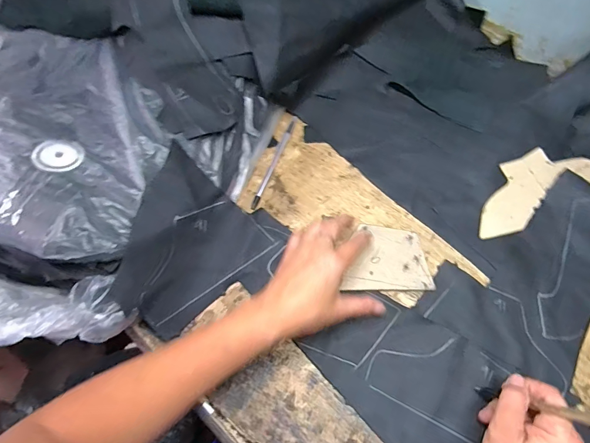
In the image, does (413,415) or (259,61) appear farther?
(259,61)

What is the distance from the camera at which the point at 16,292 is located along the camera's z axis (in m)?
0.400

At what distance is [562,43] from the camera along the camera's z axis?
1.549 feet

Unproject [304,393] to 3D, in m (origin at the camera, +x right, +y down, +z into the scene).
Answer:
(0.011, 0.166, 0.355)

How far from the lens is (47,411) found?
305mm

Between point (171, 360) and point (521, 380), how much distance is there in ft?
0.960

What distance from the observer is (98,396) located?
0.304m

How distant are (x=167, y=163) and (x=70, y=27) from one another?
0.182 m

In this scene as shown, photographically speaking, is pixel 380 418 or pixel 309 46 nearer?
pixel 380 418

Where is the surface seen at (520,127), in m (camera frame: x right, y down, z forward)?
(0.291, -0.121, 0.444)

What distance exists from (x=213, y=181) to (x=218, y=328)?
168 millimetres

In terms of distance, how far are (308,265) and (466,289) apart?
0.599 feet

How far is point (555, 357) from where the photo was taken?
0.343m

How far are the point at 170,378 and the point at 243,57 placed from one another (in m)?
0.347

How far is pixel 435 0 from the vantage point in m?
0.513

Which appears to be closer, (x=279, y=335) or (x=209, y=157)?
(x=279, y=335)

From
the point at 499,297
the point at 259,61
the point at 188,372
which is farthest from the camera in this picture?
the point at 259,61

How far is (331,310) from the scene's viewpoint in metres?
0.329

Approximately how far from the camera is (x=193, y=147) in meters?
0.403

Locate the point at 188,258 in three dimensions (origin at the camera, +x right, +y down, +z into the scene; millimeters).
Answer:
(-108, 38, 393)

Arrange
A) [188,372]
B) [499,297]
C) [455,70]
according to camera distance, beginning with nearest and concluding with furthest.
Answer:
[188,372], [499,297], [455,70]

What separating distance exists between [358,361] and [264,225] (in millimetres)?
178

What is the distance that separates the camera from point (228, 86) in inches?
17.10
